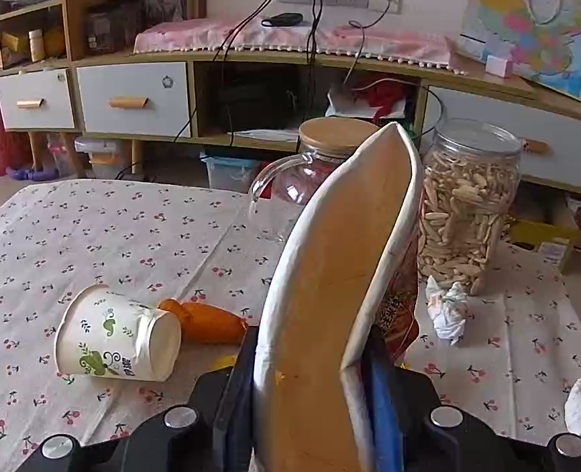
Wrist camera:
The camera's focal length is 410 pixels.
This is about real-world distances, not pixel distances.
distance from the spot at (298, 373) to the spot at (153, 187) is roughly 48.6 centimetres
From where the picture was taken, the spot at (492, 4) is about 86.4 centimetres away.
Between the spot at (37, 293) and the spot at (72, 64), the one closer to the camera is the spot at (37, 293).
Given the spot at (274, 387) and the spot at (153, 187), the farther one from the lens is the spot at (153, 187).
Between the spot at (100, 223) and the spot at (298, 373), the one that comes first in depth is the spot at (298, 373).
